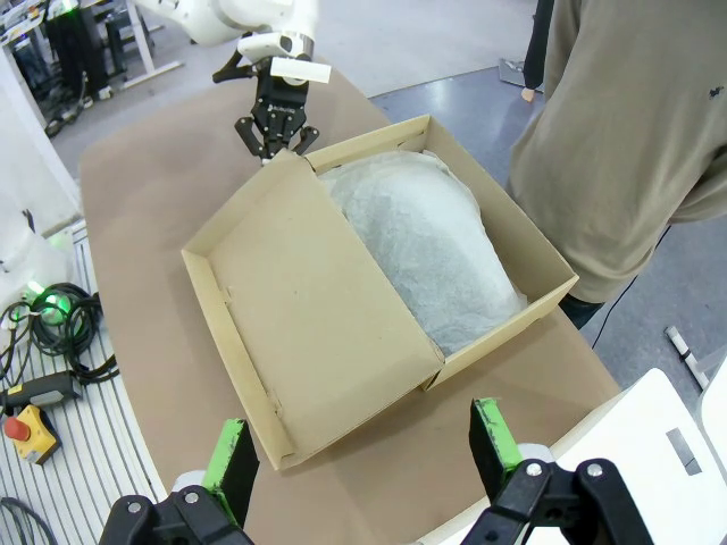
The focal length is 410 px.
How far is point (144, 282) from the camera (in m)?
0.602
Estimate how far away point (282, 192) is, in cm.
49.7
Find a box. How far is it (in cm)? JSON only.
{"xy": [322, 345], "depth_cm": 44.9}
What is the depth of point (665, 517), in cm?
32.7
